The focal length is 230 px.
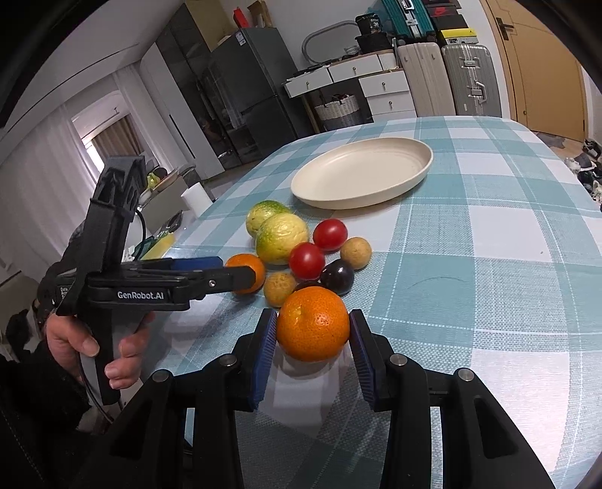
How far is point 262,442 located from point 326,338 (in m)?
0.080

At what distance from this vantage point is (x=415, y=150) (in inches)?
10.51

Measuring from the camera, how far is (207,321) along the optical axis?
7.57 inches

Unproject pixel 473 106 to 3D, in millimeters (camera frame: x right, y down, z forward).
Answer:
(1148, -1095, 1054)

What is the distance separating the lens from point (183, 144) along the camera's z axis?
277.1 centimetres

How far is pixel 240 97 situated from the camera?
1.930 metres

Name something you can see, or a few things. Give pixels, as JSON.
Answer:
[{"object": "loose orange", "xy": [259, 273]}]

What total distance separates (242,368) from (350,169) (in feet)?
0.946

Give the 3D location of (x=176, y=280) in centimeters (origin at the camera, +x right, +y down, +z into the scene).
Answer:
(-8.5, 1.3, 12.7)

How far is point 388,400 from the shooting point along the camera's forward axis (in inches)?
2.39

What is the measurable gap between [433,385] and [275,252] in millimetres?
156

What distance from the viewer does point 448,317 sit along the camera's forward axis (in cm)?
11.6

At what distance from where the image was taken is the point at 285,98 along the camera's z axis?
188.6 centimetres

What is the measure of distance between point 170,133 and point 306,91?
2.332 metres

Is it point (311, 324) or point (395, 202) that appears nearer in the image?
point (311, 324)

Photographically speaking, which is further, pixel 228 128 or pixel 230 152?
pixel 230 152

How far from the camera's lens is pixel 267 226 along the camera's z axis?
19.6 centimetres

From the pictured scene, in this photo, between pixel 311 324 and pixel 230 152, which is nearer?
pixel 311 324
